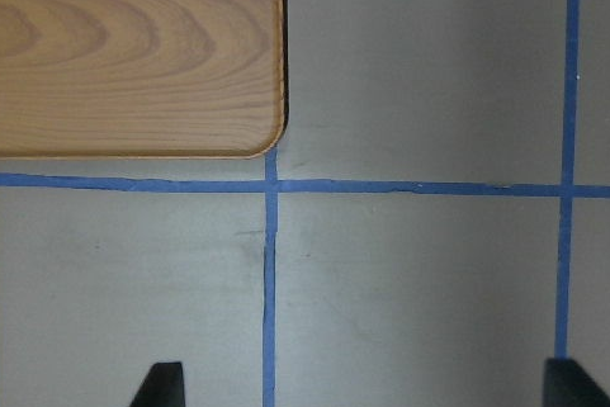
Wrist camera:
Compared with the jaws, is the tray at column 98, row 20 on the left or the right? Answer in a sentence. The side of the gripper that the tray at column 98, row 20 is on is the left.
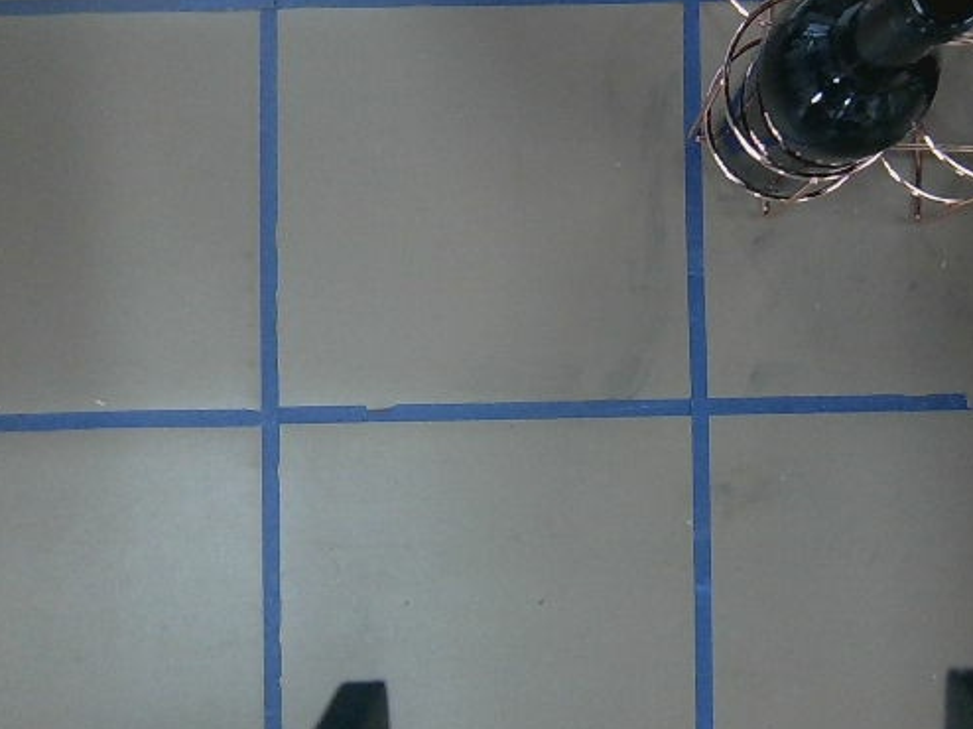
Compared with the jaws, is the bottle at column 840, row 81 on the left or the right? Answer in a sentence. The side of the gripper that the bottle at column 840, row 81 is on is the right.
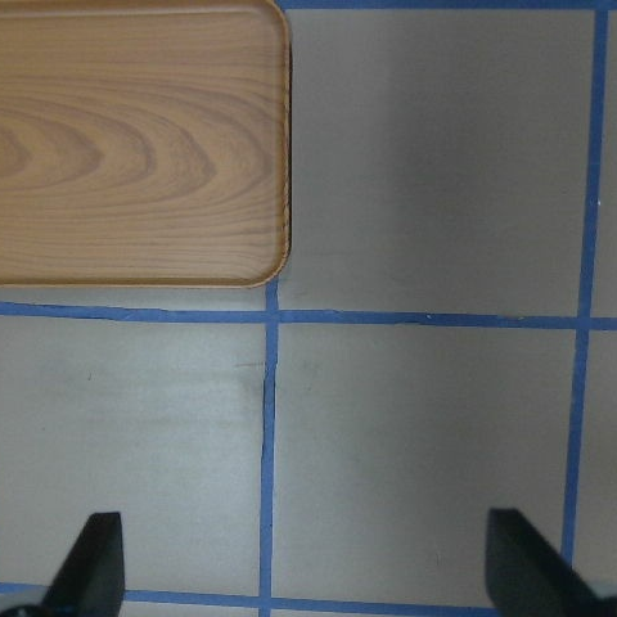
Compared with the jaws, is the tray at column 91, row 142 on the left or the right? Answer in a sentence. The side of the gripper that the tray at column 91, row 142 is on is the left.
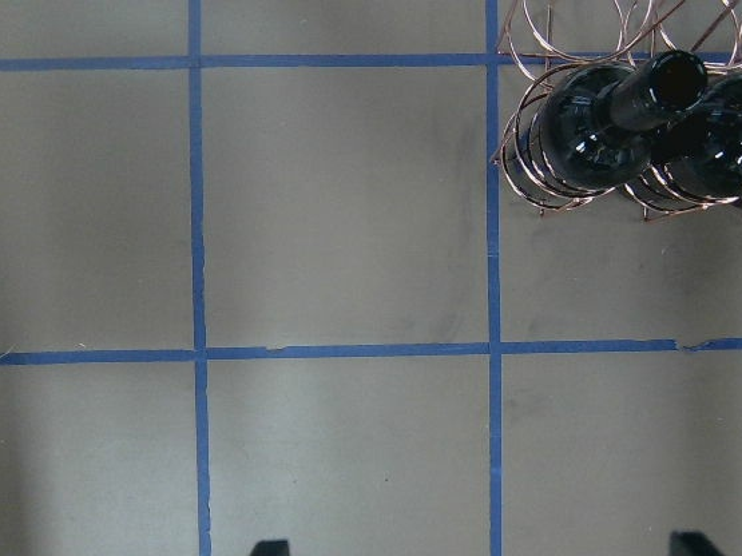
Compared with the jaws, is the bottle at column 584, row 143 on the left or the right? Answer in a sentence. The side of the gripper that the bottle at column 584, row 143 is on is the right.
